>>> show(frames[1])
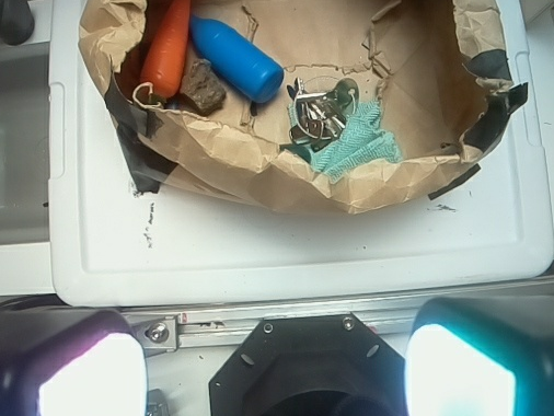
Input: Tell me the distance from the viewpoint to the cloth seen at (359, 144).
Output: 272 millimeters
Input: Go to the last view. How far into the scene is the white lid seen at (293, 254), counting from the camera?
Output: 290 millimeters
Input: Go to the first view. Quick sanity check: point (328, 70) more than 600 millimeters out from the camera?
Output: Nope
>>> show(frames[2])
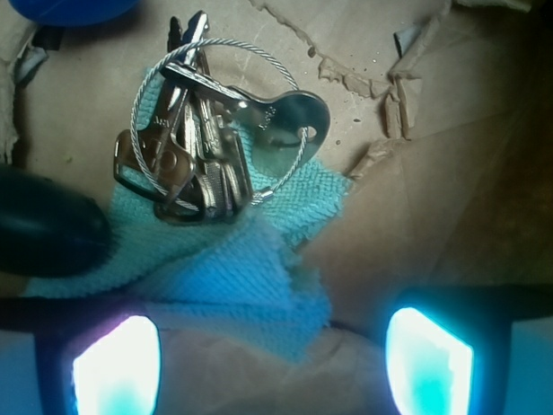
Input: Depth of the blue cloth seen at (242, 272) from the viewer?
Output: 72 millimeters
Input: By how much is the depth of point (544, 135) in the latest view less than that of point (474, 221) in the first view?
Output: 187 millimeters
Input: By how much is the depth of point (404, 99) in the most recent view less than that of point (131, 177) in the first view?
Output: 186 millimeters
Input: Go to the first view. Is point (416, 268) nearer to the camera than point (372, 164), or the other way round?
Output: Point (372, 164)
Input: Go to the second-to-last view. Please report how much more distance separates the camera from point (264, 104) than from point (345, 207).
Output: 111 millimeters
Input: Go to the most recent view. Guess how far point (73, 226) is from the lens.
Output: 67 millimeters
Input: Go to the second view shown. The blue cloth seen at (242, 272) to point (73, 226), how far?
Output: 43 millimeters
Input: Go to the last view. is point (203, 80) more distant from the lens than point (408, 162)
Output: Nope
